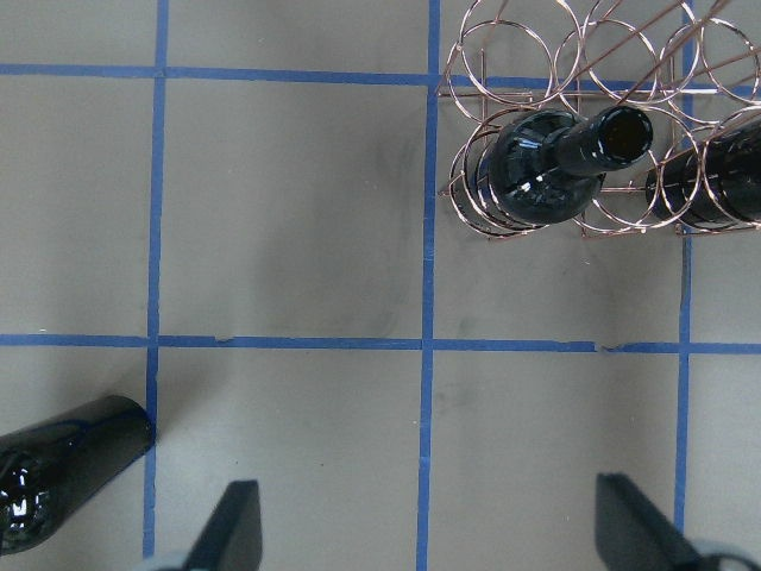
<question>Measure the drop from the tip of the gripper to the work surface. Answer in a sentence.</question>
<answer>I'd estimate 33.8 cm.</answer>
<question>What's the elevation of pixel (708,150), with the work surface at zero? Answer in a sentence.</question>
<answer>It's 10.2 cm up.</answer>
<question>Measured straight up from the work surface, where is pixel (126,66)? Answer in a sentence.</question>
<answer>Its height is 0.0 cm.</answer>
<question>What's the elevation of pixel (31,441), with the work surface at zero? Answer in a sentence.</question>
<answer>It's 14.1 cm up.</answer>
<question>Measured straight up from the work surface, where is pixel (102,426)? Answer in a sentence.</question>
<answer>Its height is 7.5 cm.</answer>
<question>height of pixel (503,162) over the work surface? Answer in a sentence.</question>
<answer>It's 16.0 cm up.</answer>
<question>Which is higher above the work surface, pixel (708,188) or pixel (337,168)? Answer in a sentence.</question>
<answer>Pixel (708,188) is higher.</answer>
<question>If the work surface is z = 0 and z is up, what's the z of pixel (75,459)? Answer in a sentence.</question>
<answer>Its height is 12.8 cm.</answer>
